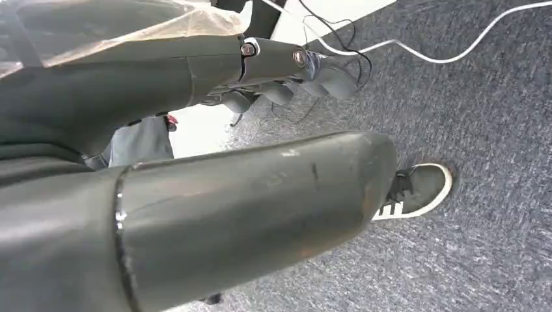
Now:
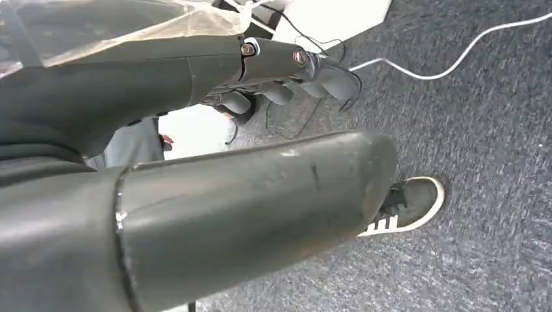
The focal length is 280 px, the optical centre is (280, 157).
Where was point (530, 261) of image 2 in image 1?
[536, 251]
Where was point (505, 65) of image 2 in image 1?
[524, 49]
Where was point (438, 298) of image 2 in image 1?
[440, 284]
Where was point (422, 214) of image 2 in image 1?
[428, 200]
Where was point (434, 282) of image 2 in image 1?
[437, 268]
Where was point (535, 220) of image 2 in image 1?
[544, 210]
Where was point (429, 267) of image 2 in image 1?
[433, 254]
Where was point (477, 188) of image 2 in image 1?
[486, 177]
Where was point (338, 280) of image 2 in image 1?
[341, 264]
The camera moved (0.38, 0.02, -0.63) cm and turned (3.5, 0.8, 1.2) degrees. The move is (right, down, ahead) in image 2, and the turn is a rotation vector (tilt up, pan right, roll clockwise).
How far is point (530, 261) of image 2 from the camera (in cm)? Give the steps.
Match in image 1: (536, 251)
Lens distortion: small
Corrected for the turn = (536, 251) rotated by (-3.5, -0.8, -1.2) degrees = (537, 264)
Parallax in x = 537 - 530 = 7 px, too small to triangulate
Depth by eye ~ 41.9 cm
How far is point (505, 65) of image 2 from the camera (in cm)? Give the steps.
Match in image 1: (524, 49)
Lens distortion: small
Corrected for the turn = (524, 49) rotated by (-3.5, -0.8, -1.2) degrees = (510, 65)
Parallax in x = 510 - 505 = 5 px, too small to triangulate
Depth by eye ~ 53.7 cm
